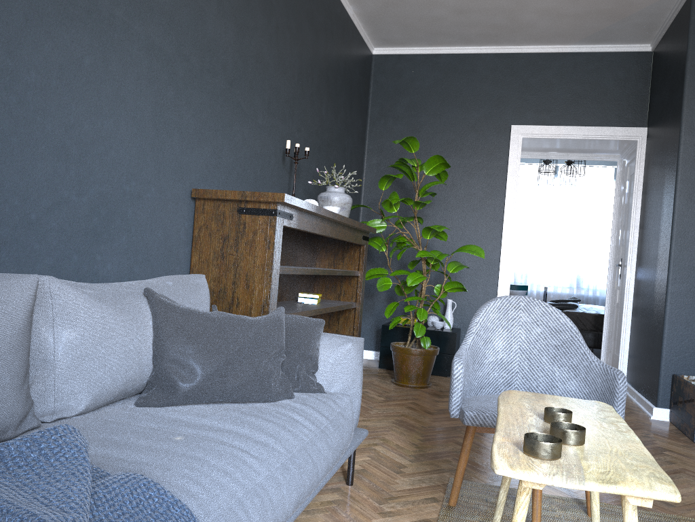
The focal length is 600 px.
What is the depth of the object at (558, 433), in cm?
128.5
